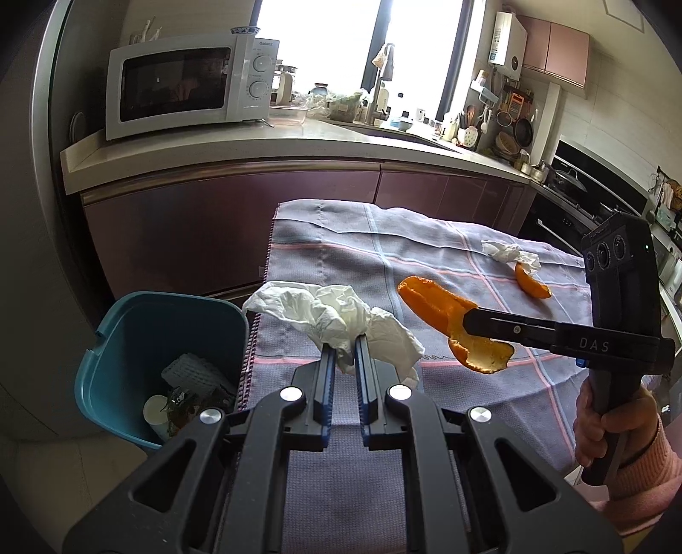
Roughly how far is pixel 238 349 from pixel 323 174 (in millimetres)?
435

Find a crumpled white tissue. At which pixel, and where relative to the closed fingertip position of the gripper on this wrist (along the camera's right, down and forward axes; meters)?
(327, 313), offset (-0.007, -0.018, -0.015)

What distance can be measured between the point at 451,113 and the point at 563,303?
168.9 cm

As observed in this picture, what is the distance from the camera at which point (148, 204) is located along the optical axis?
15.12 inches

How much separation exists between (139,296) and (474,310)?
14.29 inches

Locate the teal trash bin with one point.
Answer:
(107, 354)

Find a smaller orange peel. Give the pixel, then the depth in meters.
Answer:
(530, 283), 0.328 meters

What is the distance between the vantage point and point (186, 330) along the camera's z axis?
0.988 ft

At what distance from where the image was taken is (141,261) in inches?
17.24

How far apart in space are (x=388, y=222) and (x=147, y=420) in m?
0.45

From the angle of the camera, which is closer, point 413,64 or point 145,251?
point 145,251

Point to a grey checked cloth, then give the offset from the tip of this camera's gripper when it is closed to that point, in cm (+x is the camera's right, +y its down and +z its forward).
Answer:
(486, 392), offset (12.7, 6.8, 5.9)

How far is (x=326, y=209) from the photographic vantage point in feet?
1.27

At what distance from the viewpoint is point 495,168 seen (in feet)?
3.32

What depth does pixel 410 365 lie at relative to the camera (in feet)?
0.41

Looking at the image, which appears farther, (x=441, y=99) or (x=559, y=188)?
(x=441, y=99)

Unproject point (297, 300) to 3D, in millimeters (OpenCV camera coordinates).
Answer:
(-22, 12, 127)

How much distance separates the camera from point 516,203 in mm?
1444

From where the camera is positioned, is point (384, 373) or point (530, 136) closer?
point (384, 373)

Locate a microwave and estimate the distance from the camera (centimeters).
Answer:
(187,82), 41.1 centimeters

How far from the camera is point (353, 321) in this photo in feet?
0.41

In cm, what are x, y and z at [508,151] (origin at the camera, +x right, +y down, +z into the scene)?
(137.5, -103.9, 169.2)
